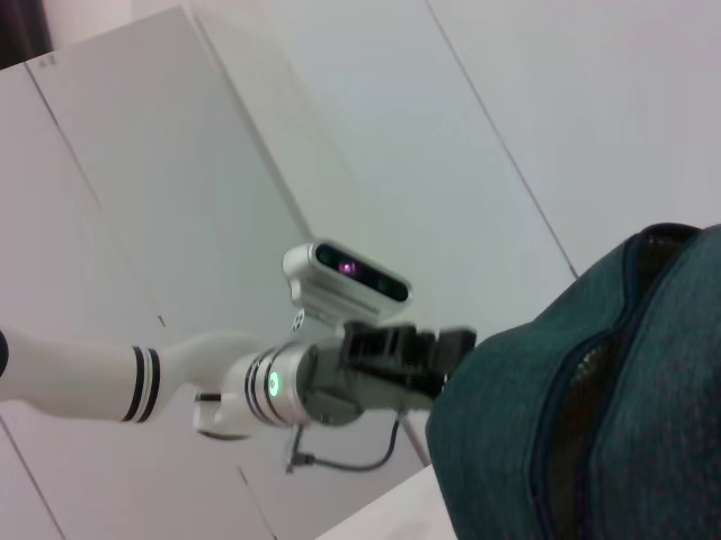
Give me the range from the camera to the spot at pixel [290, 141].
1) 1.96 m
2) 4.85 m
3) 3.08 m
4) 1.25 m
=> 4
What is the depth value of the spot at pixel [49, 335]?
1) 1.47 m
2) 3.00 m
=> 1
Tell me the distance between the camera and the spot at pixel [86, 110].
1) 1.47 m
2) 3.96 m
3) 2.42 m
=> 1
Please tell me the depth of the spot at pixel [668, 57] as seen from the camera.
1) 0.84 m
2) 0.51 m
3) 1.39 m
=> 2
